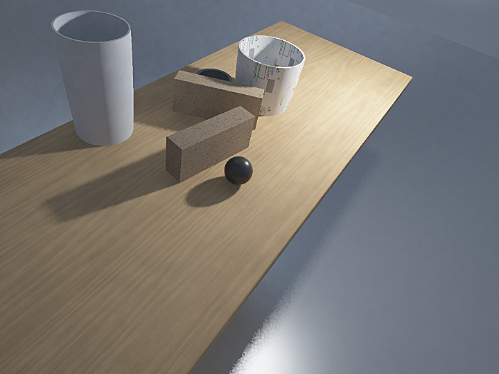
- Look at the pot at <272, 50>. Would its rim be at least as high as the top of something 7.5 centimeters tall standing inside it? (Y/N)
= Y
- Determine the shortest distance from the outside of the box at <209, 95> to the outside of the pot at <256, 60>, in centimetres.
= 1.8
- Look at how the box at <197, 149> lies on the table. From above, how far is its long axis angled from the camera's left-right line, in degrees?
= 46
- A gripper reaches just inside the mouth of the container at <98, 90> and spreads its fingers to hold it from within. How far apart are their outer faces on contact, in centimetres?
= 11.9
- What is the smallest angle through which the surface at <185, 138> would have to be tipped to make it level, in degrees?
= 0
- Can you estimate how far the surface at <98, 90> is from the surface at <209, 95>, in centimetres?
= 25.2
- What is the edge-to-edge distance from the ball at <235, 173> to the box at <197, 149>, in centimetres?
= 3.2
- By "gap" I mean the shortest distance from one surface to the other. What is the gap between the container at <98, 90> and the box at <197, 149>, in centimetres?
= 11.6
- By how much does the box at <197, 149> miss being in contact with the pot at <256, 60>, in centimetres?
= 10.9
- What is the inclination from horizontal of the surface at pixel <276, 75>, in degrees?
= 88
